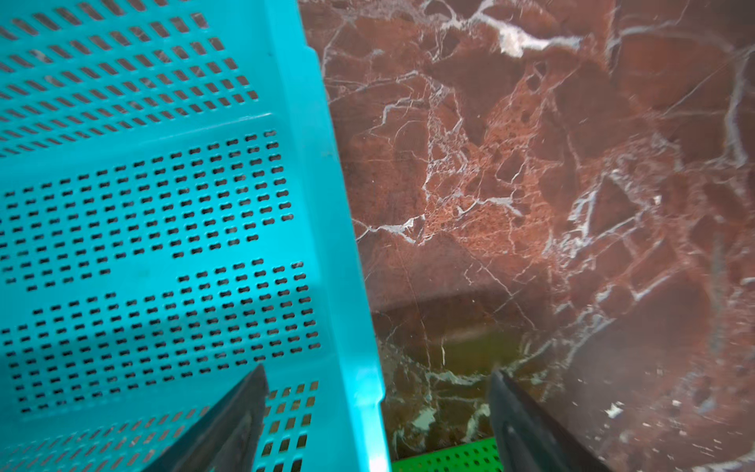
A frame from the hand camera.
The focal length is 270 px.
* **the green basket at 476,456 approach depth from the fingertips (cm):** 5
* **the blue basket at 179,261 approach depth from the fingertips (cm):** 12
* **hand lateral shift for the green basket at 476,456 (cm):** right 8
* **hand-cam up/down offset from the tool axis to the green basket at 476,456 (cm):** down 15
* **side shift to align with the blue basket at 179,261 (cm):** left 15
